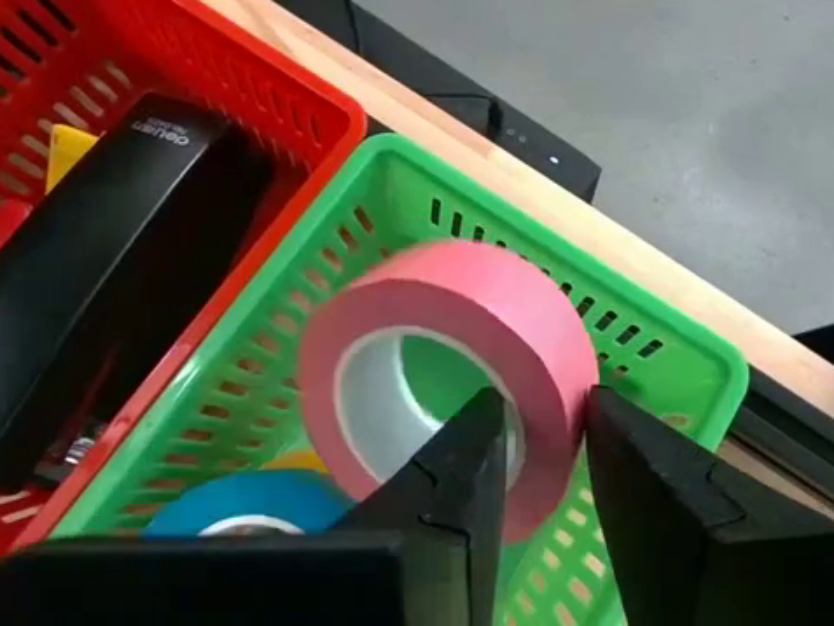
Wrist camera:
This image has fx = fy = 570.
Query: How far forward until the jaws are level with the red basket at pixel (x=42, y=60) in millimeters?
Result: Moving straight along its axis, the tool tip reaches the level of the red basket at pixel (x=42, y=60) after 89 mm.
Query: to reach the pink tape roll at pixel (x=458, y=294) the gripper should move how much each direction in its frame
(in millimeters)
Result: Along the gripper's own axes, the pink tape roll at pixel (x=458, y=294) is offset from the fingertips by 17 mm left, 24 mm up and 4 mm back.
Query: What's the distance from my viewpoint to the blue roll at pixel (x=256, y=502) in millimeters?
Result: The z-distance from the camera to the blue roll at pixel (x=256, y=502) is 126 mm.
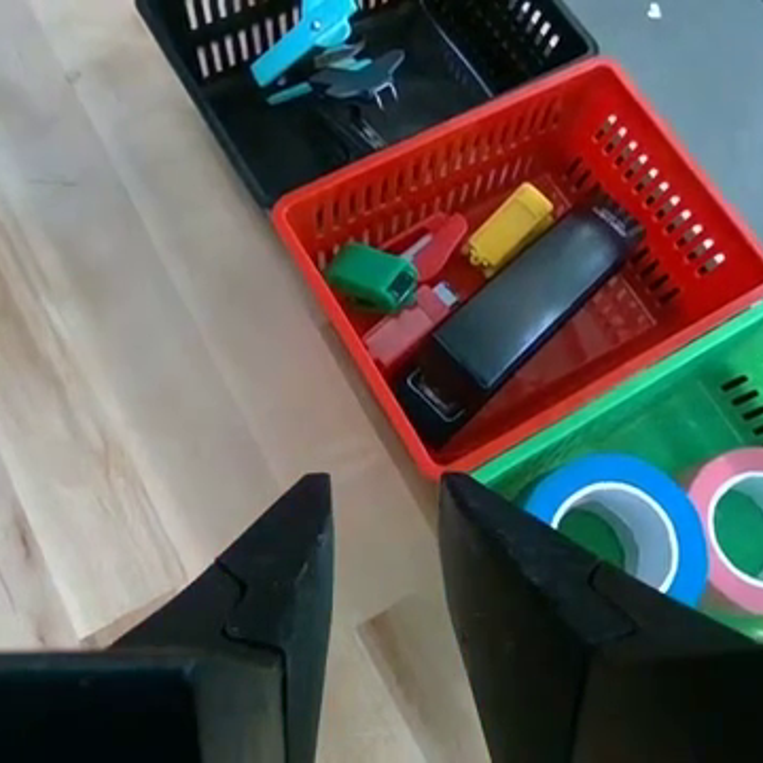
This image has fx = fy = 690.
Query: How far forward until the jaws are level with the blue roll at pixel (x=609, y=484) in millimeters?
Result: Moving straight along its axis, the tool tip reaches the level of the blue roll at pixel (x=609, y=484) after 99 mm.
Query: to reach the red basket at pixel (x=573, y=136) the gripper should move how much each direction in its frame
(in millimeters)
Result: Along the gripper's own axes, the red basket is offset from the fingertips by 93 mm right, 51 mm up and 213 mm forward.
